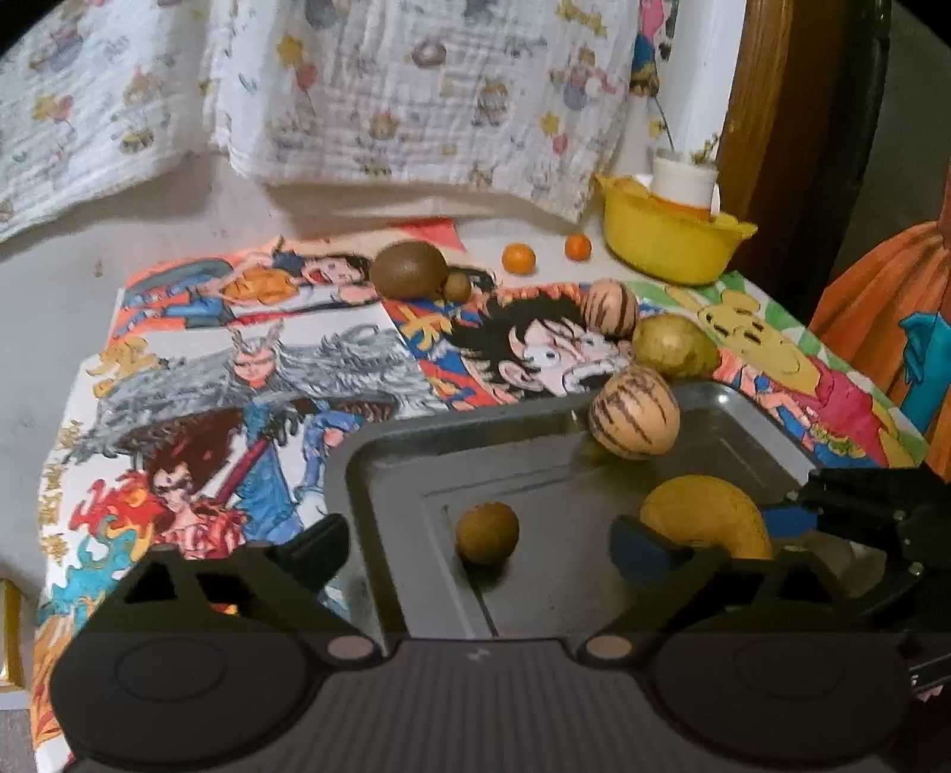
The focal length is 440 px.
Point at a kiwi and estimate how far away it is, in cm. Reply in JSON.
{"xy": [404, 269], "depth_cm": 35.1}
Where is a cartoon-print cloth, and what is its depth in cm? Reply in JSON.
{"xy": [497, 95], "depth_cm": 39.4}
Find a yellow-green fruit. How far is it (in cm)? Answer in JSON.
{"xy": [691, 508], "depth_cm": 16.8}
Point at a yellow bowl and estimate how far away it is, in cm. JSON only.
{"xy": [665, 242], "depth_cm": 46.1}
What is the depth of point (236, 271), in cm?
37.9
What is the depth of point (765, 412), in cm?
28.8
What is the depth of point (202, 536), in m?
0.172
